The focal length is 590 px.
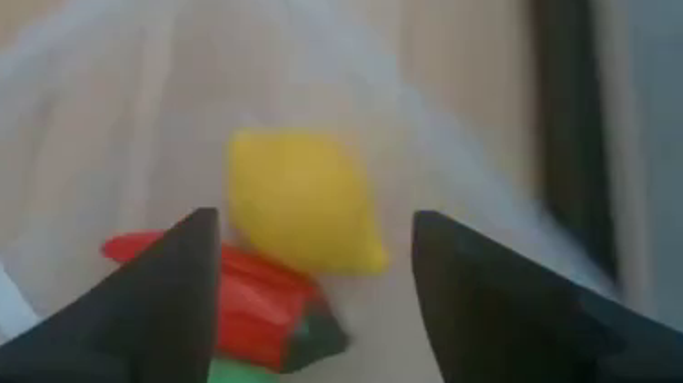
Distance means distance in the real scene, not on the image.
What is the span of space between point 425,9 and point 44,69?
0.511 feet

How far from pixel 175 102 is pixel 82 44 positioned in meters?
0.045

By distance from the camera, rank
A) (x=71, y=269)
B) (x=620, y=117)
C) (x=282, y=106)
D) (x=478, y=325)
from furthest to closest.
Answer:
1. (x=620, y=117)
2. (x=282, y=106)
3. (x=71, y=269)
4. (x=478, y=325)

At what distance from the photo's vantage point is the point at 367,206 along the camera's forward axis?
19.0 centimetres

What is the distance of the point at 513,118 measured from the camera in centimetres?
24.4

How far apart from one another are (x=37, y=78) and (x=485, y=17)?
18.3 centimetres

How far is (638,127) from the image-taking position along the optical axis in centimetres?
25.3

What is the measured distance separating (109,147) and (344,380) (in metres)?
0.120

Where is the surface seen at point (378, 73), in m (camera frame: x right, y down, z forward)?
(0.014, -0.047, 0.237)

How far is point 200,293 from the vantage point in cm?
9.8

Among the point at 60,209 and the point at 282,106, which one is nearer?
the point at 60,209

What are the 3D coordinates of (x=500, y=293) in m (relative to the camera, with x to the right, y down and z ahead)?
(0.019, 0.012, 0.078)

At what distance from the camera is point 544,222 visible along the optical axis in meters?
0.239

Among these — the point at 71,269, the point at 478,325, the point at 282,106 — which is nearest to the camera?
the point at 478,325

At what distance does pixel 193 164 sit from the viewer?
0.217 metres

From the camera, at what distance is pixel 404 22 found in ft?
0.798

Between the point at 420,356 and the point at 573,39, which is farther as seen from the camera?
the point at 573,39

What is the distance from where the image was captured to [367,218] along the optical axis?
190mm

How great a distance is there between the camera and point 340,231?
187 mm

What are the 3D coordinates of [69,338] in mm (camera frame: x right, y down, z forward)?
(-28, 15, 58)

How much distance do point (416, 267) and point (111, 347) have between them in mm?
58

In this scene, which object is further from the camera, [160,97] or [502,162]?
[502,162]

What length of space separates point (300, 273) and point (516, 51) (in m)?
0.130
